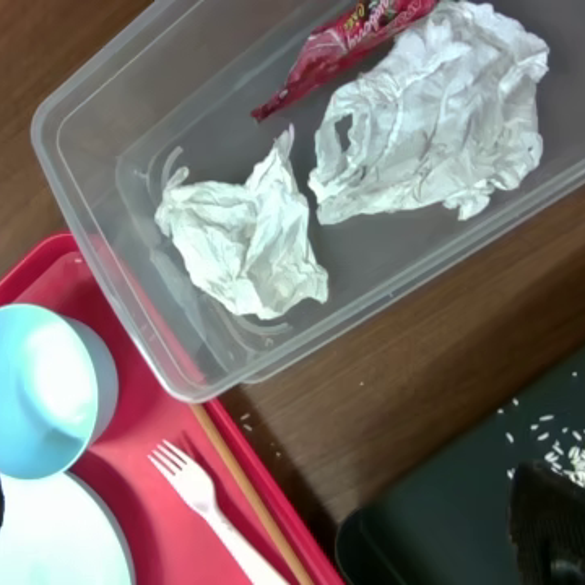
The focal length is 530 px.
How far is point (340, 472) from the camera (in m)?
0.335
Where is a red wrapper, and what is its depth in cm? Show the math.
Location: (340, 43)
Endpoints: (323, 27), (349, 66)
Size in the image = √((349 - 323)² + (66 - 27)²) = 47 px
Real size ≈ 2.9 cm
Distance from the camera = focal length × real size / size in the image = 530 × 2.9 / 47 = 32.7 cm
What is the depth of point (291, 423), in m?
0.345
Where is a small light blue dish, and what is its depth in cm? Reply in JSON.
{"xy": [36, 374], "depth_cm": 39.9}
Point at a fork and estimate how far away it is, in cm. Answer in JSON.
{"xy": [181, 470], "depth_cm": 36.0}
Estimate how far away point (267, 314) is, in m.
0.331
